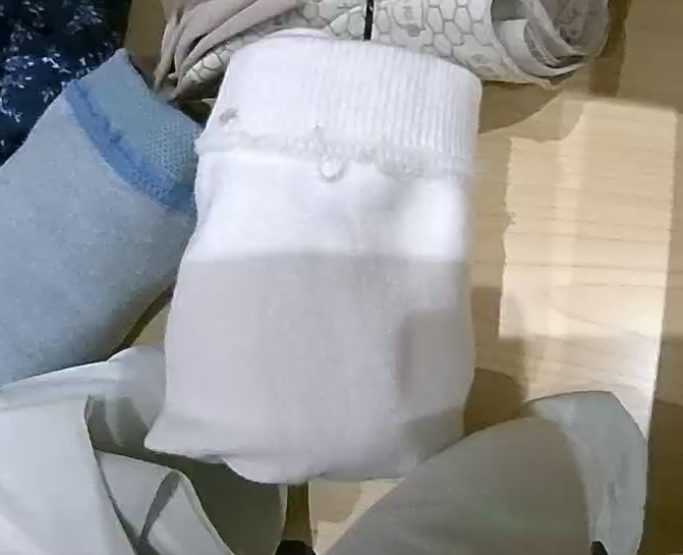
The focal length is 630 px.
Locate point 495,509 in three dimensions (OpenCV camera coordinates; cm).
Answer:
(2.4, 3.7, 9.5)

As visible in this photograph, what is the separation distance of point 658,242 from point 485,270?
0.140 feet

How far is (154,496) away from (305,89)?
84 millimetres

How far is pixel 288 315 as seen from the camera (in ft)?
0.367

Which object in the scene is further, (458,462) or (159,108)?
(159,108)

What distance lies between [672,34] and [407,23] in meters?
0.080

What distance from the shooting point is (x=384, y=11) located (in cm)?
11.8

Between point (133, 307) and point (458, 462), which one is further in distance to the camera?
point (133, 307)

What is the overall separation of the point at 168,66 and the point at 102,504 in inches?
3.79

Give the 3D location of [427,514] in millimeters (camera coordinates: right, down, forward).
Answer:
(13, 37, 94)

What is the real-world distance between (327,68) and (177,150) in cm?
3.6

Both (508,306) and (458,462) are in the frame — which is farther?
(508,306)

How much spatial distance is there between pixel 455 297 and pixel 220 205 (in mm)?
48

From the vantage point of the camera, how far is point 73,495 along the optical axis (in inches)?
4.71

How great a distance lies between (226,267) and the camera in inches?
4.52

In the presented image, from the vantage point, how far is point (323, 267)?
0.369 ft

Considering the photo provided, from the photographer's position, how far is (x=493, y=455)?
10.6 centimetres

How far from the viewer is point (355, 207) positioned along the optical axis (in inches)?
4.48

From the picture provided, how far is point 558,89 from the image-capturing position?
0.494 feet

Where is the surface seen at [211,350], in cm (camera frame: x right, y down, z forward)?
(-2.4, 1.3, 11.4)

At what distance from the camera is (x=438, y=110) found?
116 mm
